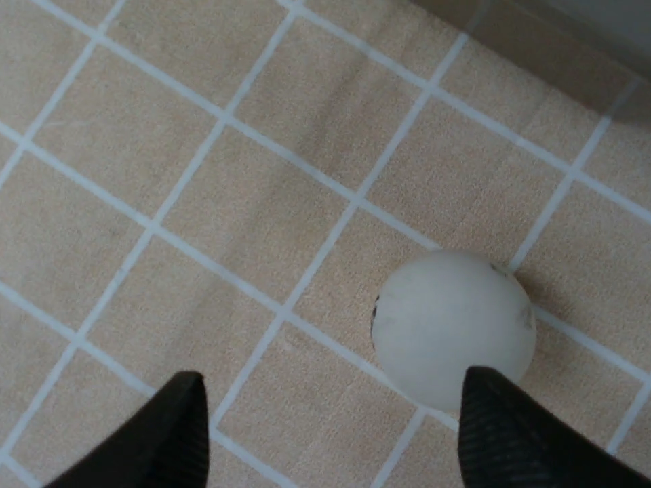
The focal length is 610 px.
In three-dimensional space, how far apart are pixel [5, 407] and pixel [639, 133]? Report lengths in centimeters. 19.6 cm
How far away does pixel [296, 131] sit from the point where this was shot? Report lengths in centimeters. 18.0 cm
From pixel [380, 322], how far is pixel [296, 131]? Report lengths in centimeters. 6.4 cm
Let me know the depth of pixel [274, 447]. Report lengths in centimeters. 17.0 cm
how far is it pixel [274, 447] to pixel [296, 197]
Report lengths in centimeters. 7.1 cm
Give me the range from the camera to pixel [259, 63]. Report lengths in centimeters. 18.4 cm
Can you tell me which is farther away, pixel [639, 133] or pixel [380, 322]? pixel [639, 133]
